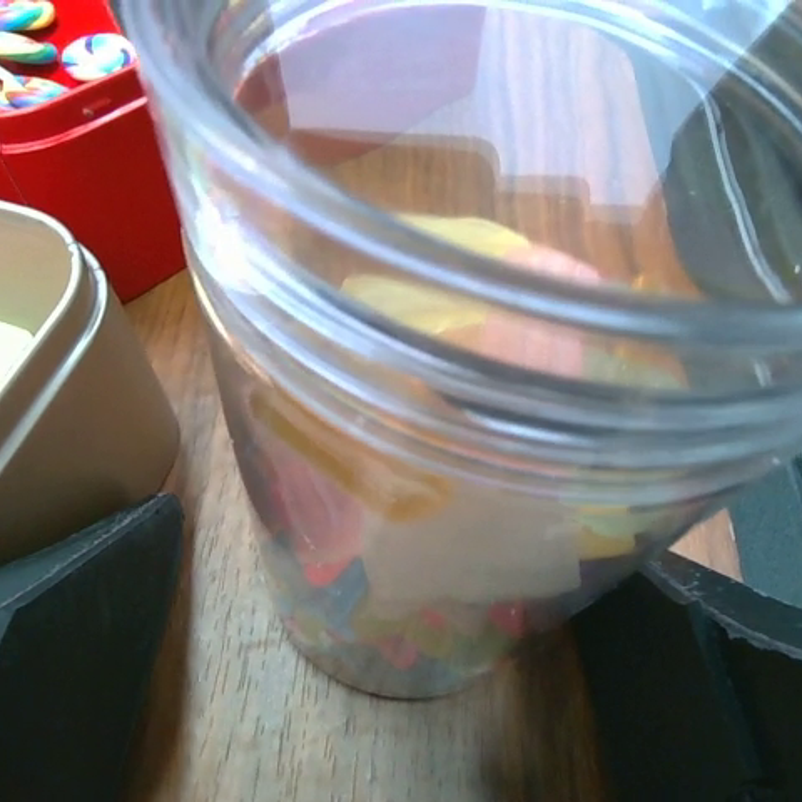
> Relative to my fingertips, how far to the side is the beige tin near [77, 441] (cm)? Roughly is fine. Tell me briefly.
Close to 5 cm left.
